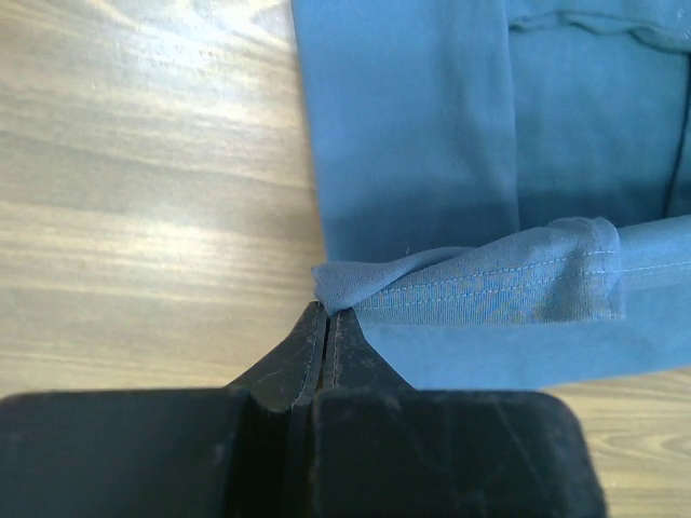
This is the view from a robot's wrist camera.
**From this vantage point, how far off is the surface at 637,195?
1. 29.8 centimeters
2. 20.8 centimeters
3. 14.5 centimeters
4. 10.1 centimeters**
2.

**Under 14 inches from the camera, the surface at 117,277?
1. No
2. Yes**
2.

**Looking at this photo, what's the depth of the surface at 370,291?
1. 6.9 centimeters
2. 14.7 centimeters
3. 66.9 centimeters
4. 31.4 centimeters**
2.

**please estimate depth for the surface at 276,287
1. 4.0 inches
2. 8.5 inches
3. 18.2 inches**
2.

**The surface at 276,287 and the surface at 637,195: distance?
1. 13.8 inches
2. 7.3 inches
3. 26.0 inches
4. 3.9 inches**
2.

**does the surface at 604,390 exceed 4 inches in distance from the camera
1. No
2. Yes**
2.

